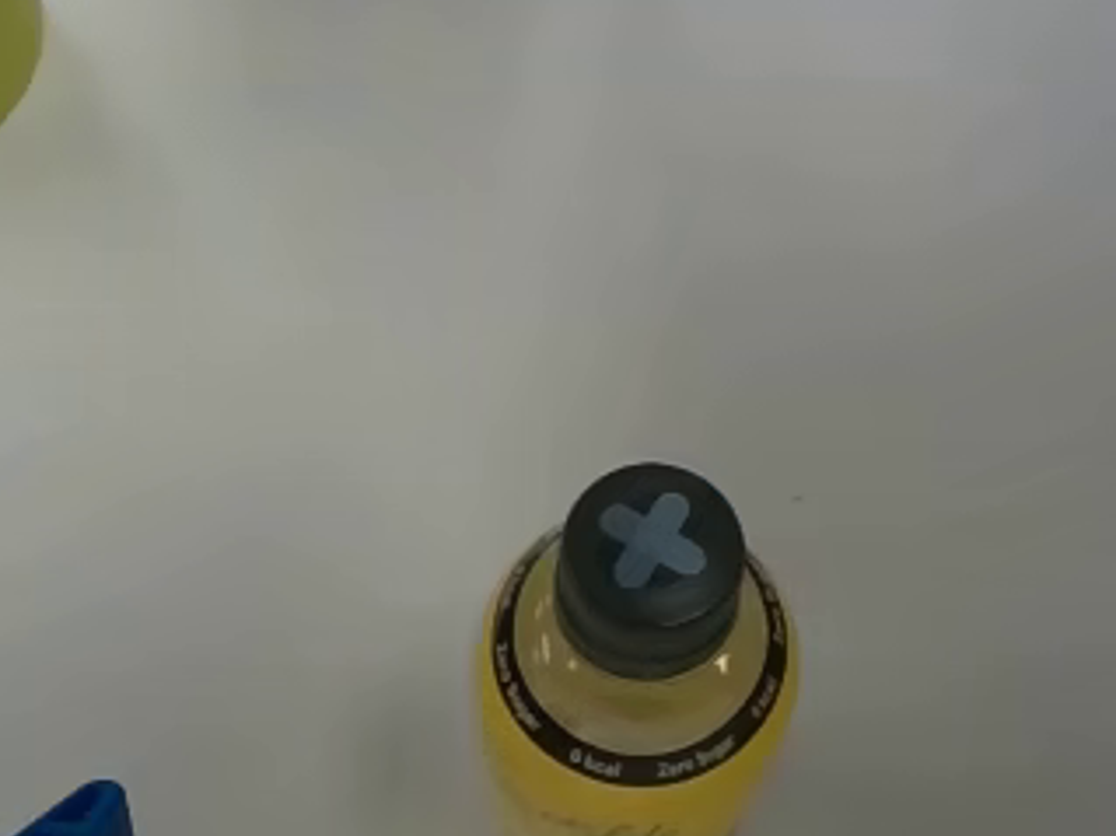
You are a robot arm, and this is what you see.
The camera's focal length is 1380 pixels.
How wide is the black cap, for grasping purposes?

29 millimeters

